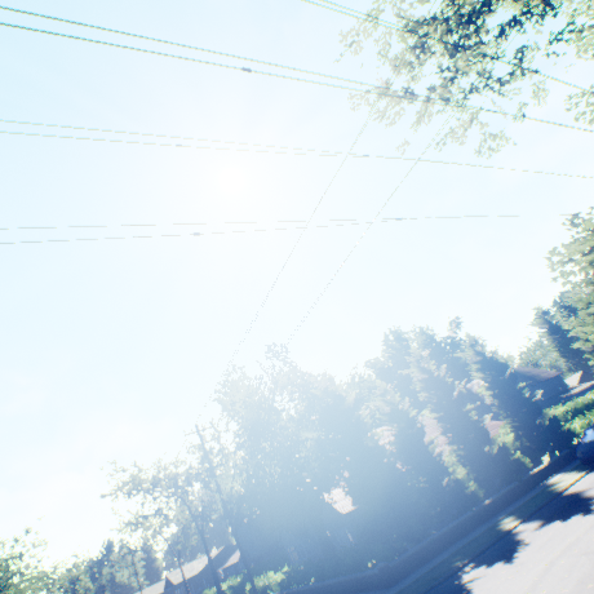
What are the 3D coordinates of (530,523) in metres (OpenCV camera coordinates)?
(9.77, 9.66, 17.50)

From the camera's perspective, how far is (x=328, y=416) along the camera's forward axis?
2346 cm

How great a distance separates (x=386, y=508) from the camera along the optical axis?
2131 cm

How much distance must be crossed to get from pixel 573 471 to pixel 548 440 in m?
5.41

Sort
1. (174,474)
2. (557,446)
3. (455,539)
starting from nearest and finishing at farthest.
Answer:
(455,539) < (557,446) < (174,474)

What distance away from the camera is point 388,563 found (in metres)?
18.0

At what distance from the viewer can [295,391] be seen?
28.7 metres

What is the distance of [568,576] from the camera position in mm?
10542

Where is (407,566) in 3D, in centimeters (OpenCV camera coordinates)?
(496, 1232, 1836)

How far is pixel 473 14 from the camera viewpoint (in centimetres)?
1367

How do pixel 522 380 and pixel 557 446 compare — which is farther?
pixel 522 380

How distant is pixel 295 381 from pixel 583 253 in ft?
74.9

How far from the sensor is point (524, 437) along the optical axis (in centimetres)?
2891

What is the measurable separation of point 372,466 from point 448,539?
15.9ft

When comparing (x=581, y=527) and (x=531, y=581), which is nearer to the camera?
(x=531, y=581)

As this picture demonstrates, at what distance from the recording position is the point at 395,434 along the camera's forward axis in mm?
25096

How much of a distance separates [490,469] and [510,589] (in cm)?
1448

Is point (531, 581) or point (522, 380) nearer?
point (531, 581)

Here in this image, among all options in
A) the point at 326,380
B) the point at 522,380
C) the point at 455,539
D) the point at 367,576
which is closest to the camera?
the point at 367,576

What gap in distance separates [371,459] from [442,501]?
14.7 ft

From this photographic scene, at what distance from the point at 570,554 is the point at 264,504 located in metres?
18.7

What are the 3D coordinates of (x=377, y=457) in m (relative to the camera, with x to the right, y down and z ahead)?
(4.34, 8.90, 22.37)

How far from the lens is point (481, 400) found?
194 feet
